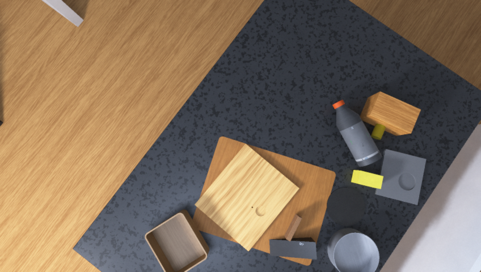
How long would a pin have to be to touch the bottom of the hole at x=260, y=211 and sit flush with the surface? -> ~4 mm.
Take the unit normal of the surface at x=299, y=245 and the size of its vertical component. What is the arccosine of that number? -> ~22 degrees.
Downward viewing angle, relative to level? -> ~85 degrees.
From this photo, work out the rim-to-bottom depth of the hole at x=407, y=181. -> ~5 mm.
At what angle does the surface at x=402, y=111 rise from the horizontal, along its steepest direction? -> ~0 degrees.
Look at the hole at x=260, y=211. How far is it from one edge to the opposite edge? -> ~28 mm.
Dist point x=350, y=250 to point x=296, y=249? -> ~152 mm.
